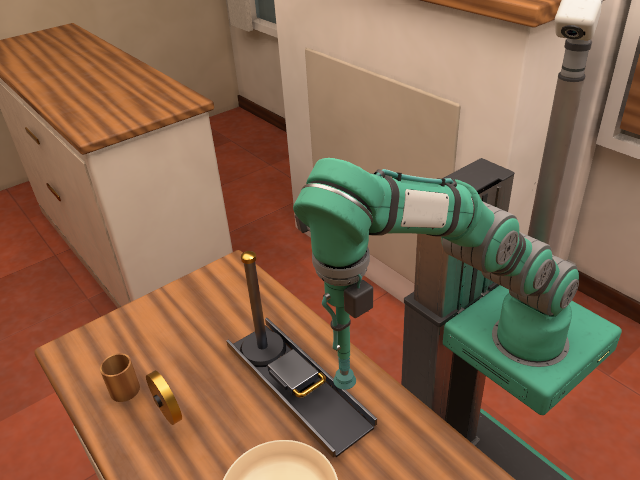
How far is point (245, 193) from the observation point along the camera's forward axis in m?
3.82

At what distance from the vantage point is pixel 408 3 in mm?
2091

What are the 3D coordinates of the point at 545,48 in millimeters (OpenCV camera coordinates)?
(711, -604, 1866)

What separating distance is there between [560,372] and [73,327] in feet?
7.75

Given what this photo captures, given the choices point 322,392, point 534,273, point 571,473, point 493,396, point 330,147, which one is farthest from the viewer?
point 330,147

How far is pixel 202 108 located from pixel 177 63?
2.28 metres

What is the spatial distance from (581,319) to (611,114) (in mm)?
1272

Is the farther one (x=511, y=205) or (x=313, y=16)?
(x=313, y=16)

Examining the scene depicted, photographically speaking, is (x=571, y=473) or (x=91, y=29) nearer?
(x=571, y=473)

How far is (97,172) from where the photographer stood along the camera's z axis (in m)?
2.23

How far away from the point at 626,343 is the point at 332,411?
186.9cm

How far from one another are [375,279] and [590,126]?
1.21 metres

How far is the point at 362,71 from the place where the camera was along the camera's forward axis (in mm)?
2420

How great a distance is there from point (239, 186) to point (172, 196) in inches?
56.03

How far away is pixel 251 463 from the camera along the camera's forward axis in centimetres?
120.3

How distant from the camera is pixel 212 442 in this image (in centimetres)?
128.5

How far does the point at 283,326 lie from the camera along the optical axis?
5.117 ft

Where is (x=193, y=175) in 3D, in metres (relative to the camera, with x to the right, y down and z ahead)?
(-0.536, -0.273, 2.507)

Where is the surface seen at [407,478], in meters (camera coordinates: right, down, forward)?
(0.176, 0.481, 1.193)

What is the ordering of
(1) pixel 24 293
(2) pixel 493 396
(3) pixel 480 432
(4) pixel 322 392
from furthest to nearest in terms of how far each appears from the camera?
(1) pixel 24 293 → (2) pixel 493 396 → (3) pixel 480 432 → (4) pixel 322 392

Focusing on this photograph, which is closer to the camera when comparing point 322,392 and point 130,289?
point 322,392

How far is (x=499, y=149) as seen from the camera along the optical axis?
2039mm

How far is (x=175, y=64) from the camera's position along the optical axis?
173.83 inches
